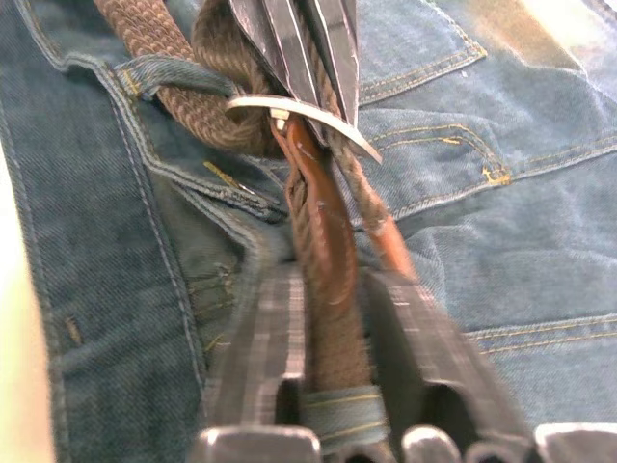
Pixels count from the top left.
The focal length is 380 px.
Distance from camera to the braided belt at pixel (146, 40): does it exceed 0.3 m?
Nope.

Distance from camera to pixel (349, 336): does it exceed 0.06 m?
Yep.

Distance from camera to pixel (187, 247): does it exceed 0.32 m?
Nope.

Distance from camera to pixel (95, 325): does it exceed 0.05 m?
Yep.

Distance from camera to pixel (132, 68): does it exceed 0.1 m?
Yep.

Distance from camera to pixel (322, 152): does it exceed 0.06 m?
Yep.

